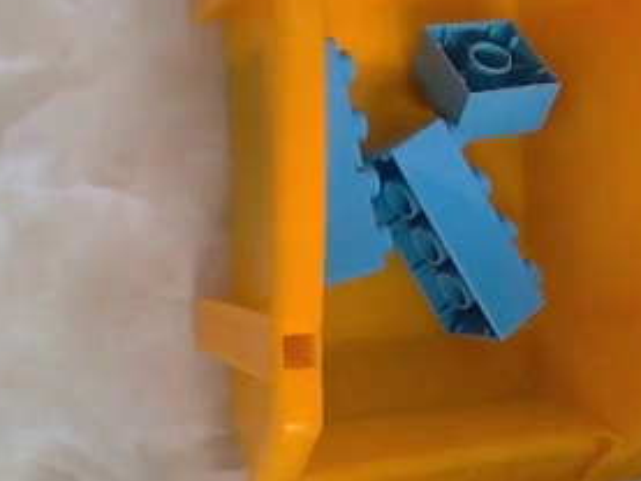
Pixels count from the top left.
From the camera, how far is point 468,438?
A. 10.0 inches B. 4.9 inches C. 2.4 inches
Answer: A
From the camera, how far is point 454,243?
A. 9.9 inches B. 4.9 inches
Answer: A
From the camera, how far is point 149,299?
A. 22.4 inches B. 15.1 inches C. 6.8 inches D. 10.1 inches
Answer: D
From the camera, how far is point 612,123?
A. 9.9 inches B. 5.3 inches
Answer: A
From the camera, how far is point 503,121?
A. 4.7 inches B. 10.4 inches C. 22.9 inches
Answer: B
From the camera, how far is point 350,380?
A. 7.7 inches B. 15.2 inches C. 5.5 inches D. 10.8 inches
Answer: D
